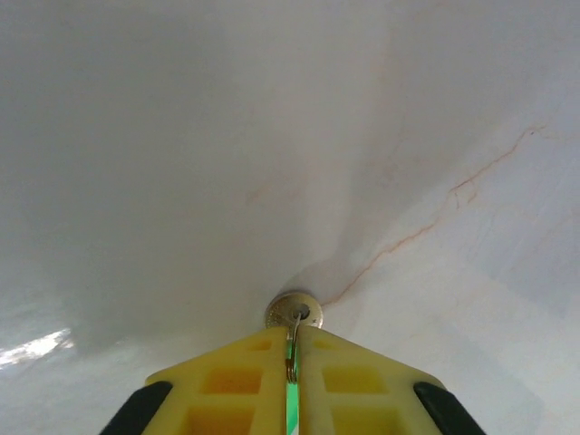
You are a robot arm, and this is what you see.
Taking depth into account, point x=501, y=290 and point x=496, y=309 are 0.8cm apart.
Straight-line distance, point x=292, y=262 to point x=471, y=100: 6.5cm.
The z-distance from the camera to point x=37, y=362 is 7.9cm.
